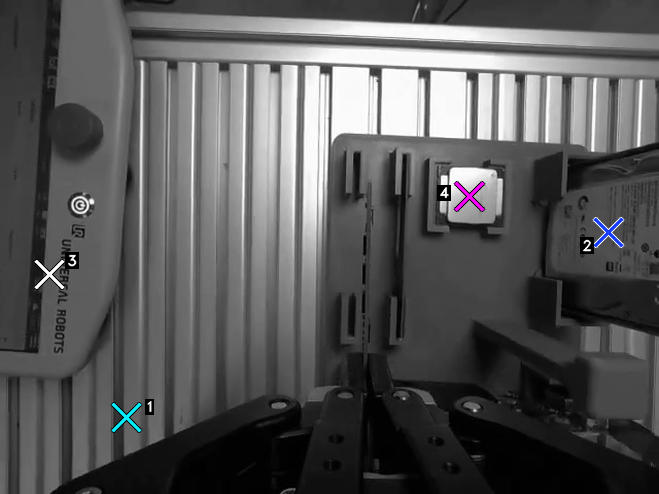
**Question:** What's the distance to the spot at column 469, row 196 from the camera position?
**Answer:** 30.5 cm

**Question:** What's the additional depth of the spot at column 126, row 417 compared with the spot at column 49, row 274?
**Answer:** 4.3 cm

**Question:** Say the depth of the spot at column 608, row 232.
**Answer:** 25.4 cm

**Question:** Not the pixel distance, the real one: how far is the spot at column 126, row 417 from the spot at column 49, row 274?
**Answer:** 12.7 cm

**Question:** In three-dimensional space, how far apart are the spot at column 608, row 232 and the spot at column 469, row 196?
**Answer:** 9.3 cm

